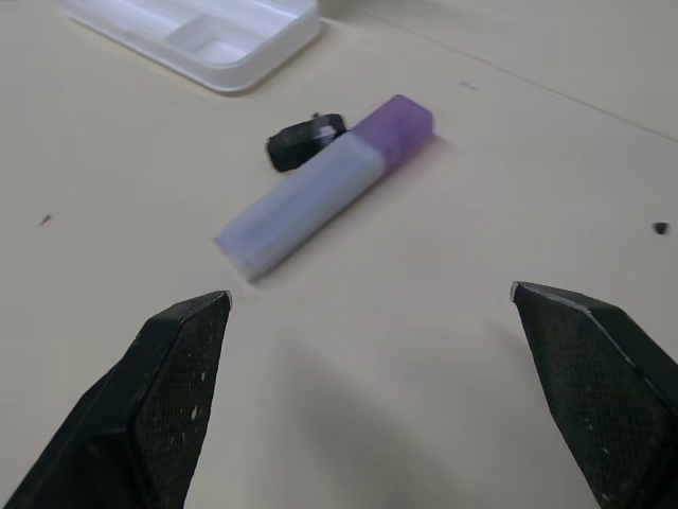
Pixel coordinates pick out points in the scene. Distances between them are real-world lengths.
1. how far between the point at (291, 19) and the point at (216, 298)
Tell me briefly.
Best guess: 23.1 centimeters.
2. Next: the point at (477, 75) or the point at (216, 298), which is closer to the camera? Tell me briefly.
Going with the point at (216, 298).
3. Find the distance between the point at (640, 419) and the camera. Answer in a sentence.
The depth is 6.1 centimeters.
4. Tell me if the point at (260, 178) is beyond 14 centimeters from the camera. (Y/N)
Y
